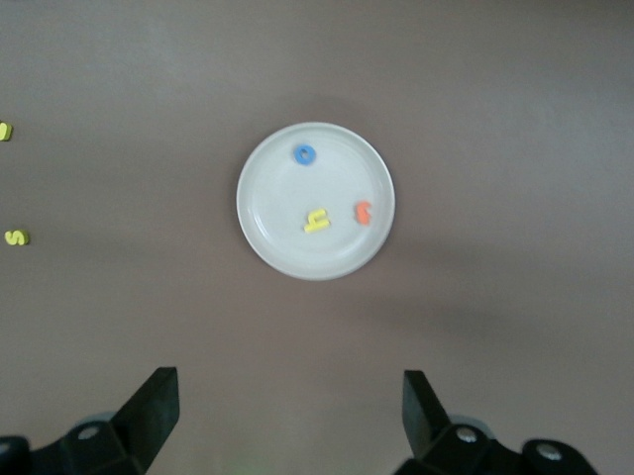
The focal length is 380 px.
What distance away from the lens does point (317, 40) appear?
46.3 cm

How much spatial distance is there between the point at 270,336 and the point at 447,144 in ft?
1.180

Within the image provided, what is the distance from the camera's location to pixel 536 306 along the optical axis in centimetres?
54.4

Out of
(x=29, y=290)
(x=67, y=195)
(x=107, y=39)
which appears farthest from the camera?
(x=29, y=290)

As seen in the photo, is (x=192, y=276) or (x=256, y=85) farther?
(x=192, y=276)

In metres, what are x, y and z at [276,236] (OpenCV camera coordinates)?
(-0.057, -0.004, 0.515)

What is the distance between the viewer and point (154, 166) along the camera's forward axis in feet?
1.643

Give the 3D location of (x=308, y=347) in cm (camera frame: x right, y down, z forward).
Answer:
(-1.6, 16.0, 56.2)

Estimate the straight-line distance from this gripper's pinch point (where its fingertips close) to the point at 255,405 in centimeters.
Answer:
47.4

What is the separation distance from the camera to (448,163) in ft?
1.633

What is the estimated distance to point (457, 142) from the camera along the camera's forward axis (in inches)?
19.35

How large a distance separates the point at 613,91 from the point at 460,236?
0.842 ft

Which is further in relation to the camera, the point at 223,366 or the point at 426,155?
the point at 223,366

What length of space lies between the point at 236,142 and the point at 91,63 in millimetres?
201

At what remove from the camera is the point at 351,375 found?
1.877 feet

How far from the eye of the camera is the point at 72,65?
0.472 m

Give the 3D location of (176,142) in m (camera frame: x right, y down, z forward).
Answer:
(-0.184, -0.126, 0.493)

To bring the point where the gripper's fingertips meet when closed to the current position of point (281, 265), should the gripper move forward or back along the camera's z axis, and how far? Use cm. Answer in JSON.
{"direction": "forward", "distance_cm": 35.1}

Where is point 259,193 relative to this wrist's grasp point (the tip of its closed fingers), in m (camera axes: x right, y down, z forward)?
(-0.068, -0.119, 0.335)

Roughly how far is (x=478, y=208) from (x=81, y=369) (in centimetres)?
62.4

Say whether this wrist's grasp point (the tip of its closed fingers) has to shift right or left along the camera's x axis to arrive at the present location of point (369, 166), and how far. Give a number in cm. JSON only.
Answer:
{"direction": "right", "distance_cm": 7.5}

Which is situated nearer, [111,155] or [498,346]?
[111,155]

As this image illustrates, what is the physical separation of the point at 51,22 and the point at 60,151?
0.154 m

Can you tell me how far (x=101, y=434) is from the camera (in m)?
0.105

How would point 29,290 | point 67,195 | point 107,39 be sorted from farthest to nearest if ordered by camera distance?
point 29,290 → point 67,195 → point 107,39

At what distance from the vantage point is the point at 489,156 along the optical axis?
49.5cm

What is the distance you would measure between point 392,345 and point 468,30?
428 millimetres
